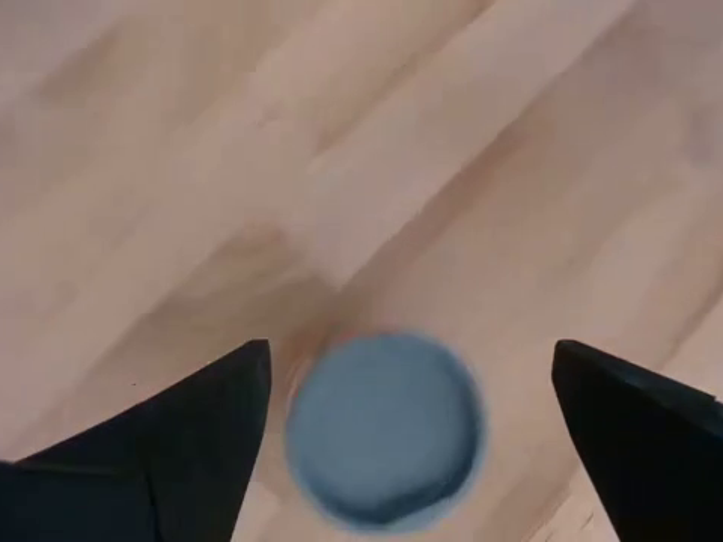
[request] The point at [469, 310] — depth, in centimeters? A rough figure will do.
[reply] 21 centimeters
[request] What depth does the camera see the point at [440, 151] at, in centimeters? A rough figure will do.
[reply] 22 centimeters
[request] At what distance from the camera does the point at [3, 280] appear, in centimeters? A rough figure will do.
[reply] 18 centimeters
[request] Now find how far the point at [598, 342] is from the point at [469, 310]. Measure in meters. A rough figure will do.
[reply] 0.07 meters
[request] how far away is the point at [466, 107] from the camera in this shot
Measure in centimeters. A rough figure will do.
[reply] 22 centimeters
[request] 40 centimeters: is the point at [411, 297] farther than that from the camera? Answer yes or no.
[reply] no
